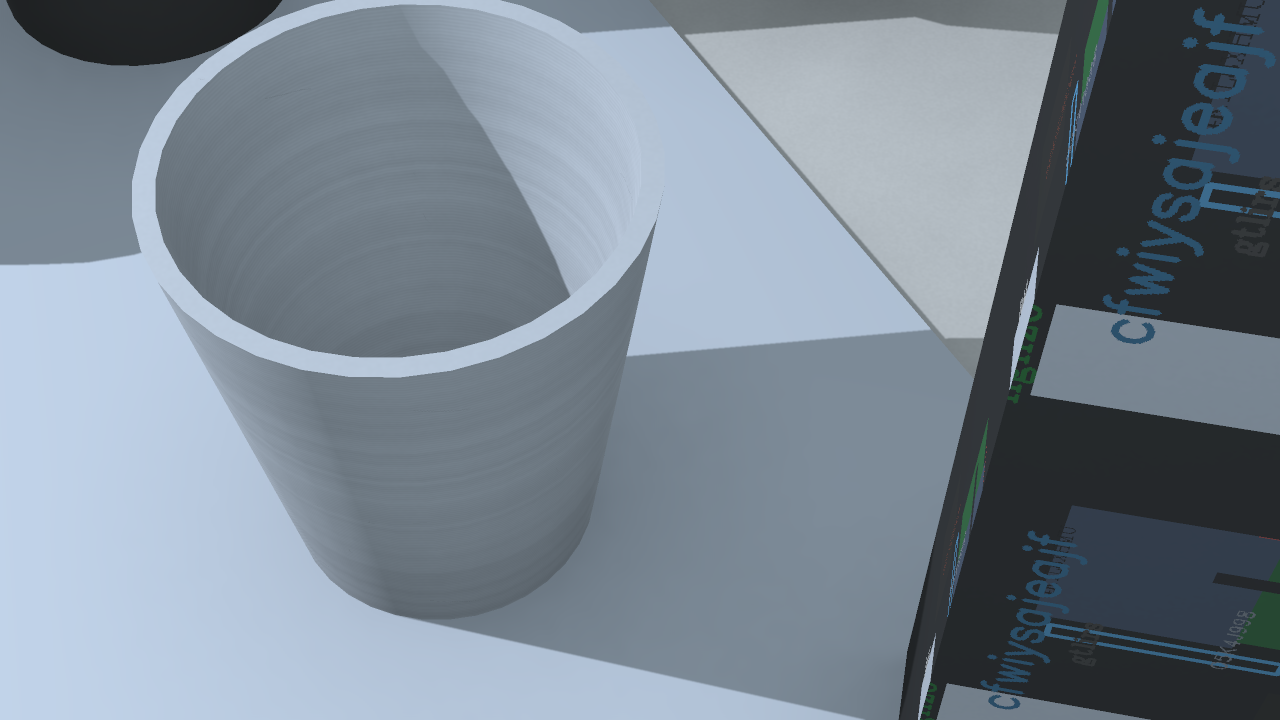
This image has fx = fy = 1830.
The cup at (406, 249) has a depth from the camera of 11.4 in.
The cup at (406, 249) and the point at (1204, 313) are 6.2 in apart.
Along the camera's viewing axis, the point at (395, 592) is 10.9 in out.
From the point at (395, 592) to the point at (977, 353) it is 4.4 in.
Weighing the point at (1001, 154) against the point at (1204, 313) for camera distance, the nearer is the point at (1204, 313).
From the camera's viewpoint, the closer of the point at (977, 353) and the point at (994, 380) is the point at (994, 380).
Relative to the camera, the point at (486, 611) sits at a depth of 11.2 in.
Judging by eye, the point at (887, 425) is 12.1 in from the camera.
